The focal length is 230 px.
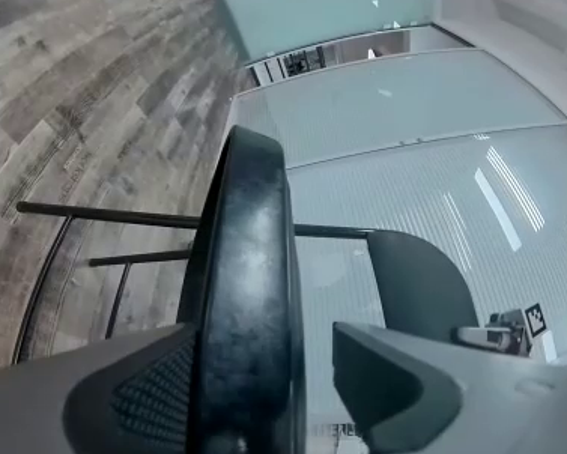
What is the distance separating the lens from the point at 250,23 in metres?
1.836

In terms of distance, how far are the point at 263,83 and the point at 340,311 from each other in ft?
9.457

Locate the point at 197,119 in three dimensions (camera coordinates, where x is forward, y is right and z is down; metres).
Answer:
(1.204, -0.502, -0.636)

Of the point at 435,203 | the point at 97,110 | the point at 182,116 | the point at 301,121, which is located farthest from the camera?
the point at 301,121

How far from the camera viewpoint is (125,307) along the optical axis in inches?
24.31

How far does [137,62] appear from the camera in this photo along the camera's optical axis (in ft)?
2.409

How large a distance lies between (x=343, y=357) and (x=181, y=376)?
6.1 centimetres

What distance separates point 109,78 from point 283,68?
2.420 metres

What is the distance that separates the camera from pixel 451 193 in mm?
829

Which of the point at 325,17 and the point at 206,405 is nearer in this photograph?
the point at 206,405

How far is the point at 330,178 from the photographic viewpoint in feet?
3.485

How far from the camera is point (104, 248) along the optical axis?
0.575 meters

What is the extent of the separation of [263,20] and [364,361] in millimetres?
2787

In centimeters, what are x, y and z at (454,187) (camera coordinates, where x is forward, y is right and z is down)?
(83.6, 73.0, -16.3)

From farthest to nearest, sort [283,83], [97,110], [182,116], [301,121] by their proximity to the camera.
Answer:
[283,83]
[301,121]
[182,116]
[97,110]

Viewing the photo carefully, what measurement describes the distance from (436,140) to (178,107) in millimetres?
1328

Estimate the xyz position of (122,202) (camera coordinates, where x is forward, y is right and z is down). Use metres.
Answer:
(0.663, -0.543, -0.081)

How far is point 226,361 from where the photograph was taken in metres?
0.077

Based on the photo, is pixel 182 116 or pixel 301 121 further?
pixel 301 121

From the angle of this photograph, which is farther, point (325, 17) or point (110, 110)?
point (325, 17)

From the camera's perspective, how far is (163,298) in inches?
31.05

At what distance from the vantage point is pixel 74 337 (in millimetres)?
428

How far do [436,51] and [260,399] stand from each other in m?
2.356
